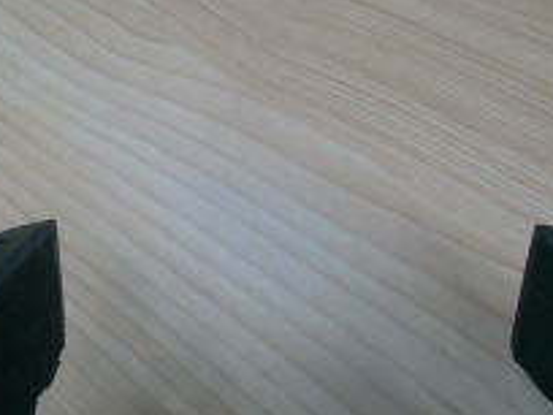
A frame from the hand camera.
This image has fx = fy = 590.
depth to the spot at pixel [519, 107] ... 16.7 cm
depth to the spot at pixel [223, 345] ... 12.5 cm
depth to the spot at pixel [120, 120] ... 15.9 cm
depth to the spot at pixel [264, 82] ... 16.9 cm
